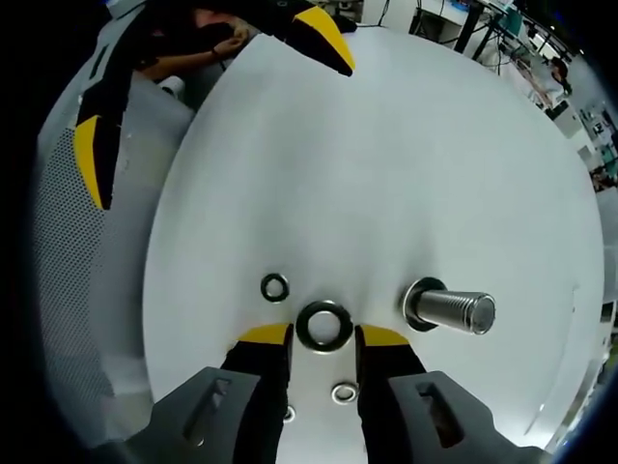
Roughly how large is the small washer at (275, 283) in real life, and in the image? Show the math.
Physical span ≈ 2.0 cm
Edges: (275, 273), (275, 303)
Span in the image = 303 - 273 = 30 px
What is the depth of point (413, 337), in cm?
11.8
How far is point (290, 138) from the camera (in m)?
0.151
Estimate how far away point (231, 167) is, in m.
0.148
